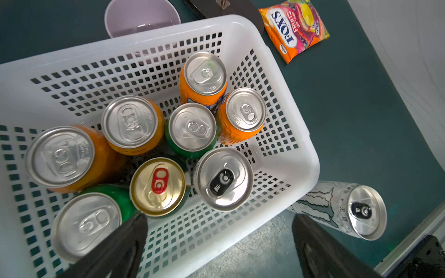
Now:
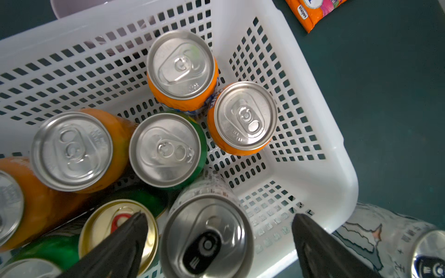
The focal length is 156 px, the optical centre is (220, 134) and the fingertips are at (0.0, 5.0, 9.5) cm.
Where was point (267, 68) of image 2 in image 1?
[258, 84]
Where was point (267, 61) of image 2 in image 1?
[258, 79]
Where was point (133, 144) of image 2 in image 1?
[171, 121]
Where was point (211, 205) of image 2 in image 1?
[226, 155]
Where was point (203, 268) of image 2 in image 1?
[222, 192]
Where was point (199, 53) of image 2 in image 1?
[217, 67]
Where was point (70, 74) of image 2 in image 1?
[116, 74]
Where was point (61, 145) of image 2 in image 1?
[122, 117]
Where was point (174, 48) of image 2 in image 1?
[202, 62]
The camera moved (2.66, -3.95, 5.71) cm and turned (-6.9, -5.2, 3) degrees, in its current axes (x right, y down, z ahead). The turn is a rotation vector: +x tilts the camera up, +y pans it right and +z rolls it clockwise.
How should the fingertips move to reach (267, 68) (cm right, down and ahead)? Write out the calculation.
Same point in image 1: (258, 84)
Lens distortion: small
With the camera's turn undone = (258, 84) rotated by (6.9, 5.2, -3) degrees = (272, 58)
Disparity in y = 58 - 68 = -10 px
Pixels from centre = 58 - 134 = -76 px
Depth = (focal length · move down - pixels from centre · move ahead) / disparity = (156 · (-3.95) - (-76) · 5.71) / (-10) = (-616.2 - (-433.96)) / (-10) = -182.24 / (-10) = 18.2 cm
Right of the camera ≈ 5.5 cm
Down from the camera ≈ -7.1 cm
Offset = (right, down, depth) - fingertips = (5.5, -7.1, 18.2) - (0.0, 5.0, 9.5) = (5.5, -12.1, 8.7) cm
Between the fingers? no
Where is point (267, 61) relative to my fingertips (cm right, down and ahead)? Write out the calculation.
Same point in image 1: (258, 79)
Lens distortion: small
With the camera's turn undone = (258, 79) rotated by (6.9, 5.2, -3) degrees = (272, 52)
Disparity in y = 52 - 61 = -9 px, too small to triangulate
Estimated depth ≈ 17.6 cm
Right of the camera ≈ 5.3 cm
Down from the camera ≈ -7.6 cm
Offset = (right, down, depth) - fingertips = (5.3, -7.6, 17.6) - (0.0, 5.0, 9.5) = (5.3, -12.6, 8.1) cm
Between the fingers? no
